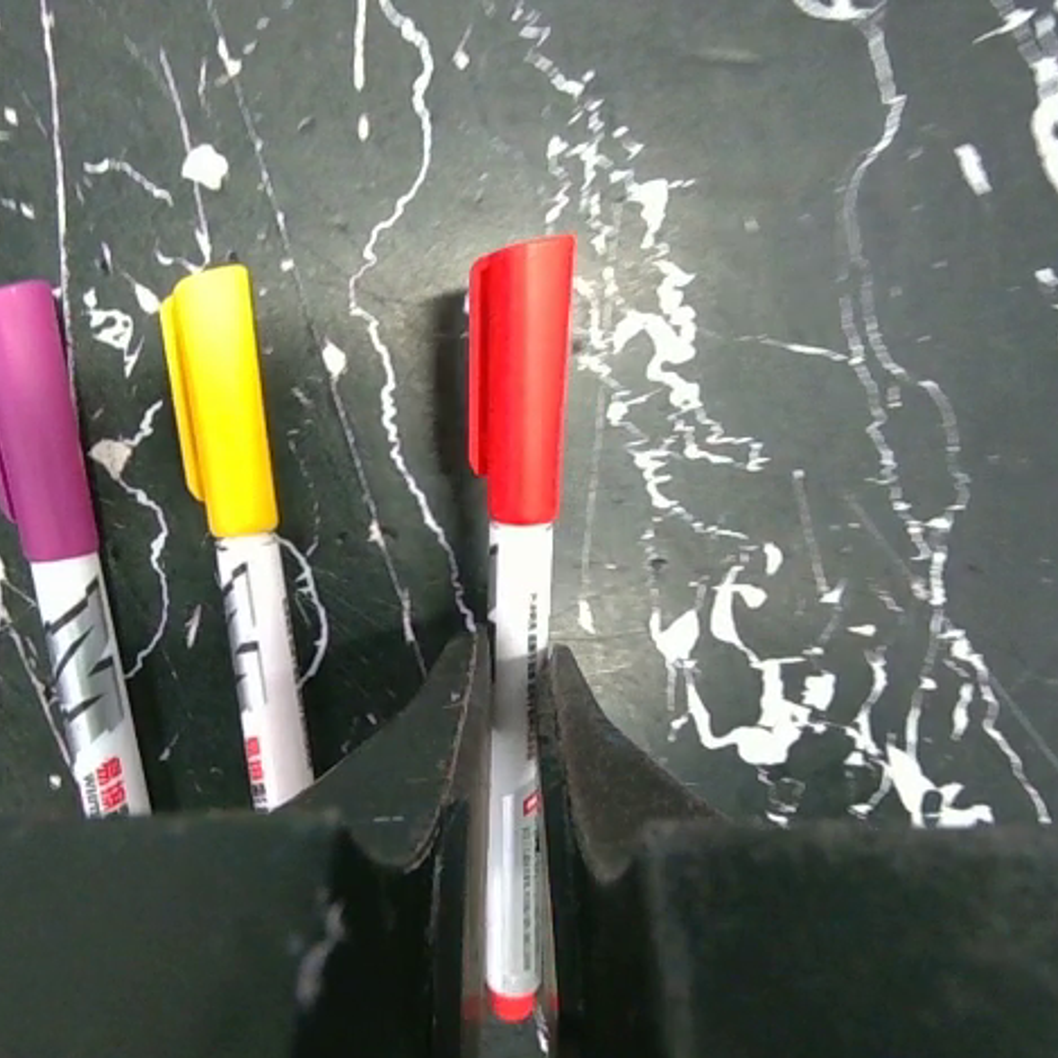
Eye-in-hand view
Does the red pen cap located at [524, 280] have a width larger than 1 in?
no

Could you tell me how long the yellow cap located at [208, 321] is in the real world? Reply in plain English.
At its longest, the yellow cap located at [208, 321] measures roughly 1.6 in.

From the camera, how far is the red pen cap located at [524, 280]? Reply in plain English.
The distance between the camera and the red pen cap located at [524, 280] comes out to 4.9 in.

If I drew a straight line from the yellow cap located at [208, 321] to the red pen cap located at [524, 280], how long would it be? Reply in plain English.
The Euclidean distance from the yellow cap located at [208, 321] to the red pen cap located at [524, 280] measures 2.0 in.

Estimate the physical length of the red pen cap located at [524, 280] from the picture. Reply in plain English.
Tip to tip, the red pen cap located at [524, 280] measures about 1.6 in.

